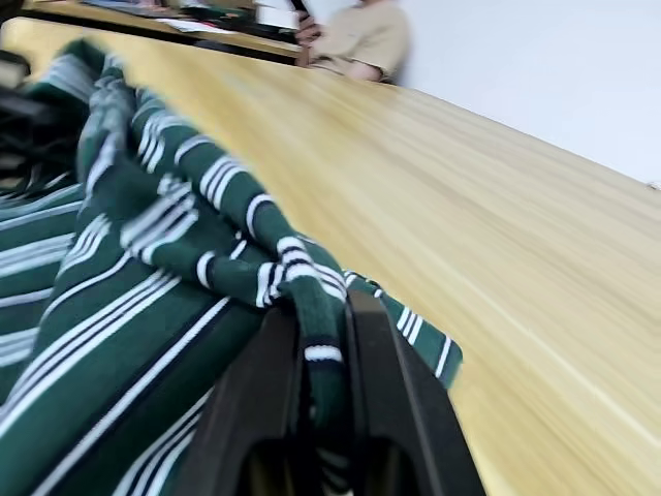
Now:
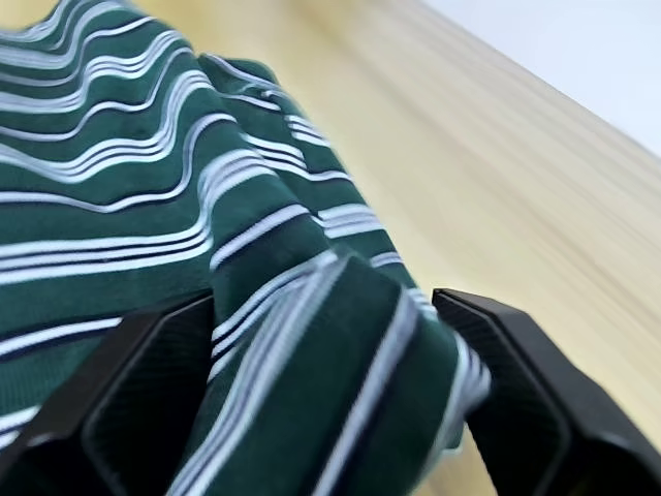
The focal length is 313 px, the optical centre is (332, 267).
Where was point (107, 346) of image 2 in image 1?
on the gripper
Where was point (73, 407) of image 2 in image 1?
on the gripper
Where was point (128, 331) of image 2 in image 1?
on the gripper
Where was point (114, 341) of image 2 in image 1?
on the gripper
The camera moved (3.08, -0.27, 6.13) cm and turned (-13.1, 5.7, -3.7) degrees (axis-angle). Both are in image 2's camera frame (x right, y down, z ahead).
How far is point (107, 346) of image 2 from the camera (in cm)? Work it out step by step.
In image 1: it moves with the camera, so can't triangulate
Depth by eye ≈ 6.3 cm
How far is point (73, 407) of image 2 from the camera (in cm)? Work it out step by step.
In image 1: it moves with the camera, so can't triangulate
Depth by eye ≈ 5.2 cm
